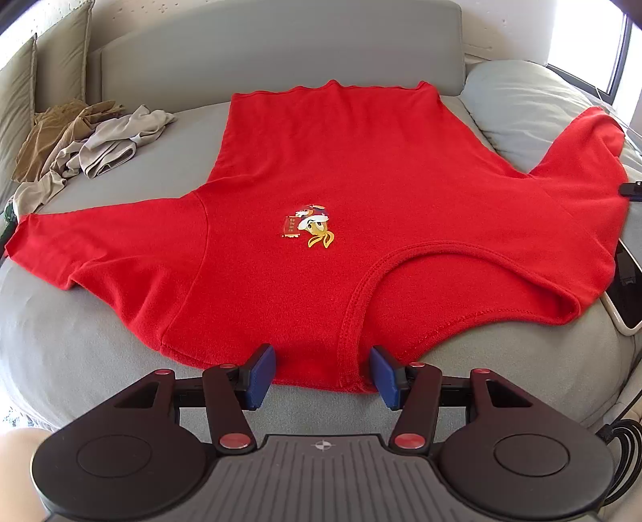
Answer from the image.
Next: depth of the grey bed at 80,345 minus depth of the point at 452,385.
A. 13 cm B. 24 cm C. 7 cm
C
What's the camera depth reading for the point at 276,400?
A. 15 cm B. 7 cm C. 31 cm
A
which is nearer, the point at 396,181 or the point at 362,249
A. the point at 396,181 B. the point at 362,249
B
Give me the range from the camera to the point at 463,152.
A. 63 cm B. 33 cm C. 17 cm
B
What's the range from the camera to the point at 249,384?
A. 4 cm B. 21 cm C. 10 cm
C
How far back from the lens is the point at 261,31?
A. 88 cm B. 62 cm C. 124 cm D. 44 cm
D
